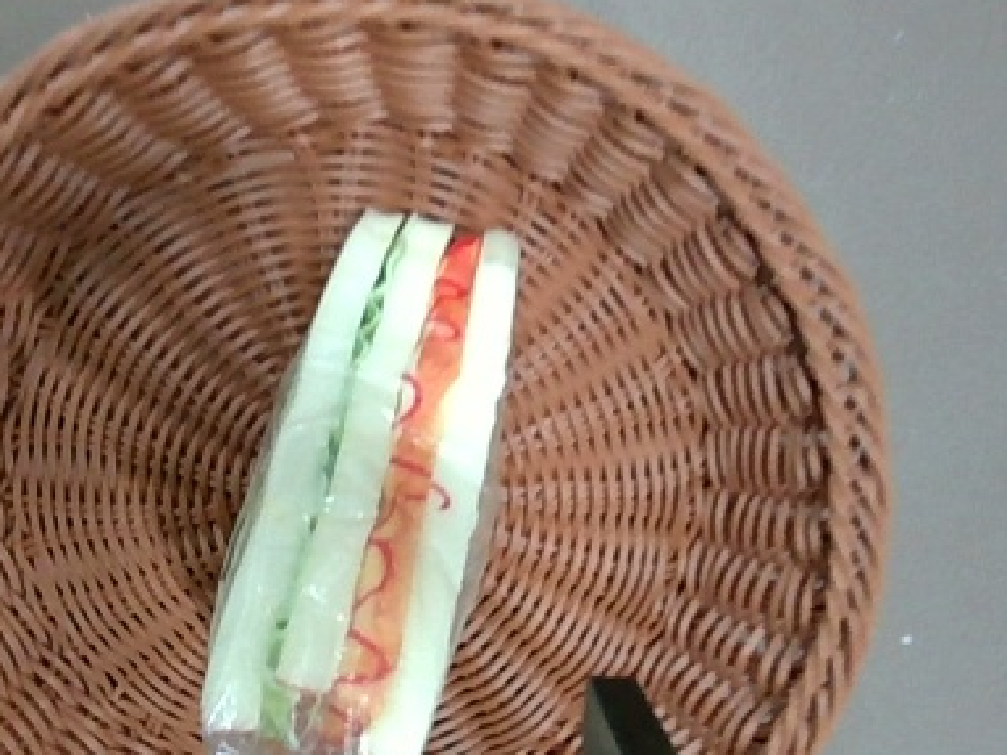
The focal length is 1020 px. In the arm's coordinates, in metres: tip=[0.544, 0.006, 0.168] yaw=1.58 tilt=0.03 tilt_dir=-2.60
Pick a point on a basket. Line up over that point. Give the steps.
Basket: pixel (46, 374)
Spot straight below the gripper: (313, 572)
Error right in the picture ≈ -0.089 m
Error up in the picture ≈ 0.029 m
Picture right, in the arm's axes = (cos(yaw), sin(yaw)) = (cos(1.58), sin(1.58)) = (-0.009, 1.000)
Picture up, in the arm's axes = (-sin(yaw), cos(yaw)) = (-1.000, -0.009)
Move = error right × picture right + error up × picture up = -0.089 × (-0.009, 1.000) + 0.029 × (-1.000, -0.009) = (-0.028, -0.089) m
New position = tip + move = (0.544, 0.006) + (-0.028, -0.089) = (0.516, -0.083) m
Distance to move = √((-0.028)² + (-0.089)²) = 0.093 m
Already lined up (within 0.02 m)? 0.093 ≥ 0.02, so no
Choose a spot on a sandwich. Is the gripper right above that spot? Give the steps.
Sandwich: pixel (374, 509)
Spot straight below the gripper: (313, 572)
Error right in the picture ≈ 0.013 m
Error up in the picture ≈ 0.010 m
Picture right, in the arm's axes = (cos(yaw), sin(yaw)) = (cos(1.58), sin(1.58)) = (-0.009, 1.000)
Picture up, in the arm's axes = (-sin(yaw), cos(yaw)) = (-1.000, -0.009)
Move = error right × picture right + error up × picture up = 0.013 × (-0.009, 1.000) + 0.010 × (-1.000, -0.009) = (-0.010, 0.013) m
New position = tip + move = (0.544, 0.006) + (-0.010, 0.013) = (0.534, 0.019) m
Distance to move = √((-0.010)² + 0.013²) = 0.016 m
Lined up (within 0.02 m)? 0.016 < 0.02, so yes
